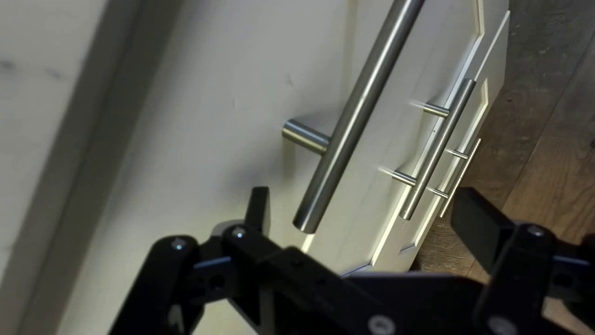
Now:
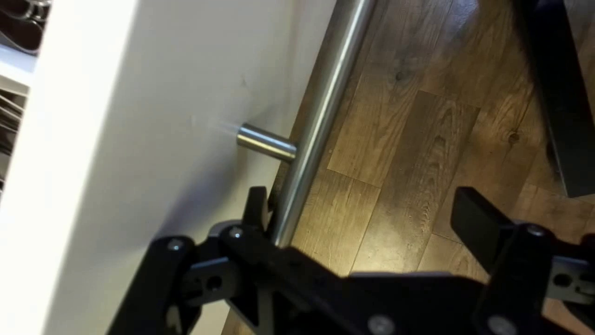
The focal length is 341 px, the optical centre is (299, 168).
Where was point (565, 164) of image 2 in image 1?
out of view
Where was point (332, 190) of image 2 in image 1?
hidden
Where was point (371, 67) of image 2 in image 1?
[556, 129]
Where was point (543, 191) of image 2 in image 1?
out of view
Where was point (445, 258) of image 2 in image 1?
out of view
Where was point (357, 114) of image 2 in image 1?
[532, 182]
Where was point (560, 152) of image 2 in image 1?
out of view
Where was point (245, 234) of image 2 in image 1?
on the gripper
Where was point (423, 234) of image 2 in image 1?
out of view
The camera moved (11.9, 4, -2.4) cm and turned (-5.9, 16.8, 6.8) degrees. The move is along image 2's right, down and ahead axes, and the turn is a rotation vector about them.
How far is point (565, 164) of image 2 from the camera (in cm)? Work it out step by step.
In image 1: out of view, so can't triangulate
Estimated depth ~ 72.9 cm
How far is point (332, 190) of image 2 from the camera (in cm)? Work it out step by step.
In image 1: hidden, so can't triangulate
Estimated depth ~ 91.1 cm
